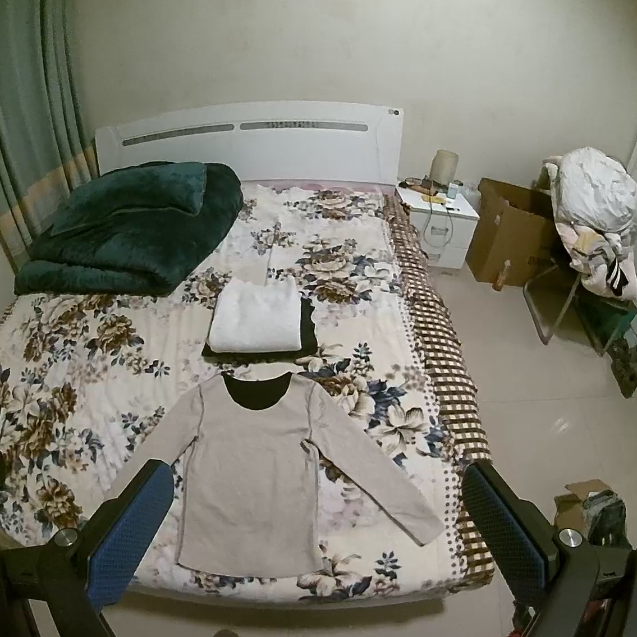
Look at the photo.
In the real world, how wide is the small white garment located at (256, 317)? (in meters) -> 0.241 m
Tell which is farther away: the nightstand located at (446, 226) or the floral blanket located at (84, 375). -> The nightstand
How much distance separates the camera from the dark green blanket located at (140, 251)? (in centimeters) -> 101.9 cm
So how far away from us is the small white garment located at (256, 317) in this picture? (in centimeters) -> 90.9 cm
